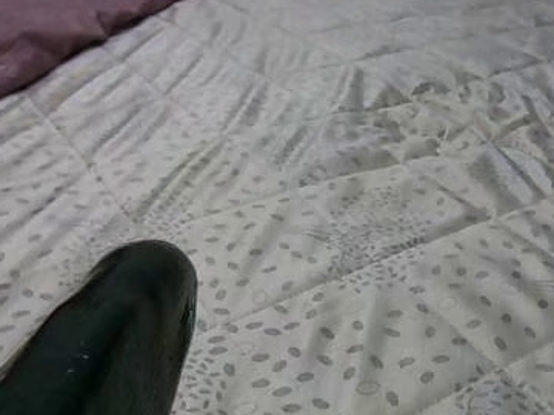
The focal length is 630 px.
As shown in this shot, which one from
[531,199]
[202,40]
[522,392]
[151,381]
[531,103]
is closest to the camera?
[151,381]

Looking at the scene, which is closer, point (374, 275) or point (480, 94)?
point (374, 275)

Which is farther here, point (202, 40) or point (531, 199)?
point (202, 40)

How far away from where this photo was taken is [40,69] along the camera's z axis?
1.966ft

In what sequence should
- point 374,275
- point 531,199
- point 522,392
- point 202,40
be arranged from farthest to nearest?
point 202,40
point 531,199
point 374,275
point 522,392

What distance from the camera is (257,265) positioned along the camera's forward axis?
36.0cm

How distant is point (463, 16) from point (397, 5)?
87mm

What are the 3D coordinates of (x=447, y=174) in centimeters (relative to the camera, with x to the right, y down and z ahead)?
(12.4, -2.4, 44.8)

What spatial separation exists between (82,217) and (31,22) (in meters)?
0.320

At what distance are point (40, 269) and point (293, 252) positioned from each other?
14.0cm

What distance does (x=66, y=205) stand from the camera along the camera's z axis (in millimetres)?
420

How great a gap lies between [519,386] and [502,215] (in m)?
0.151

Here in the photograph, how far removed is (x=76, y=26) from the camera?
2.175 ft

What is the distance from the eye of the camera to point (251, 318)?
0.322 m

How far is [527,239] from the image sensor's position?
37.7 cm

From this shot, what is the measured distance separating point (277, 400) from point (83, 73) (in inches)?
16.98

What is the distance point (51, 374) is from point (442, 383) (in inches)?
9.68

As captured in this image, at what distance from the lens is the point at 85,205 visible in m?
0.420

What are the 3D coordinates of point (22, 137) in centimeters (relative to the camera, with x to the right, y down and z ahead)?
(-18.9, -5.1, 50.1)

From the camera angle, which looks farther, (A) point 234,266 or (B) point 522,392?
(A) point 234,266

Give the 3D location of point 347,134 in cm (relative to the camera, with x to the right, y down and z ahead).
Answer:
(5.6, -5.8, 50.2)

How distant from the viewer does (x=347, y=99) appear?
0.561m

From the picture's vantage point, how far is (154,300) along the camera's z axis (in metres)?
0.084
